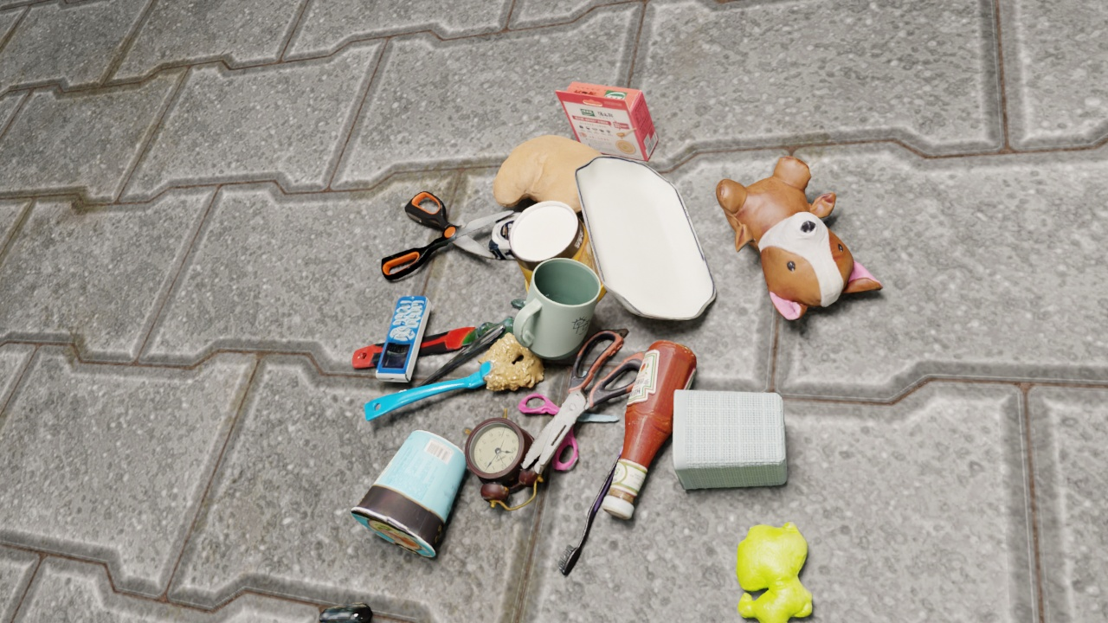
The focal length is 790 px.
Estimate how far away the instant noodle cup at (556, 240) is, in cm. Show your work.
Edge pixels: (510, 226), (595, 271)
Actual size across the line of sight ≈ 12.4 cm
Size in pixels = √((595 − 510)² + (271 − 226)²) = 96 px
Depth = focal length × actual size ÷ size in pixels = 790 × 12.4 ÷ 96 = 102.0 cm
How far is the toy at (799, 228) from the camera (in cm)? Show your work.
Edge pixels: (723, 179), (795, 320)
Actual size across the line of sight ≈ 18.4 cm
Size in pixels = √((795 − 723)² + (320 − 179)²) = 158 px
Depth = focal length × actual size ÷ size in pixels = 790 × 18.4 ÷ 158 = 92.0 cm
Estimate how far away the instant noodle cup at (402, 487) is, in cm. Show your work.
Edge pixels: (435, 433), (389, 542)
Actual size across the line of sight ≈ 13.9 cm
Size in pixels = √((435 − 389)² + (542 − 433)²) = 118 px
Depth = focal length × actual size ÷ size in pixels = 790 × 13.9 ÷ 118 = 93.1 cm
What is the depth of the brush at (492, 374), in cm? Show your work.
Edge pixels: (364, 405), (544, 368)
Actual size across the line of sight ≈ 23.6 cm
Size in pixels = √((544 − 364)² + (405 − 368)²) = 184 px
Depth = focal length × actual size ÷ size in pixels = 790 × 23.6 ÷ 184 = 101.3 cm
